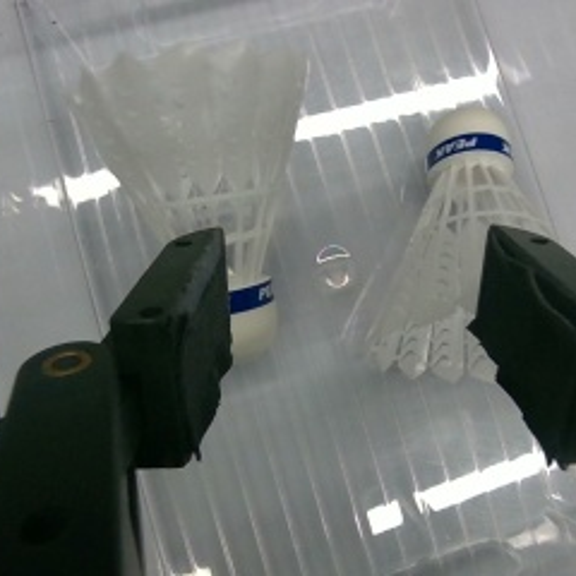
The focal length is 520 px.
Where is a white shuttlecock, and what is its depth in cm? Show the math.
Position in the image: (418, 339)
Edge pixels: (431, 371), (505, 132)
Apparent size = √((505 - 431)² + (371 - 132)²) = 250 px
True size ≈ 7.4 cm
Depth = focal length · true size / apparent size = 520 · 7.4 / 250 = 15.4 cm
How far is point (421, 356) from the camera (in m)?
0.163
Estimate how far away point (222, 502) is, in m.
0.157
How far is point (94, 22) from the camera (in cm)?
17.3
